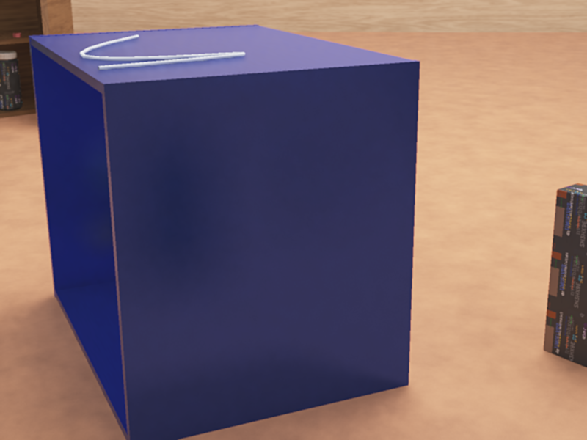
i need the depth for the surface at 577,111 -> Roughly 83.3 inches
i need the depth for the surface at 102,307 -> Roughly 39.2 inches
i need the depth for the surface at 95,288 -> Roughly 41.4 inches
i need the depth for the surface at 120,375 -> Roughly 33.1 inches
i need the depth for the surface at 113,301 -> Roughly 39.9 inches
i need the depth for the surface at 26,112 -> Roughly 84.1 inches
depth of the surface at 408,90 -> Roughly 29.4 inches
What is the true 3D distance from the surface at 408,90 to the surface at 102,307? -> Roughly 17.7 inches
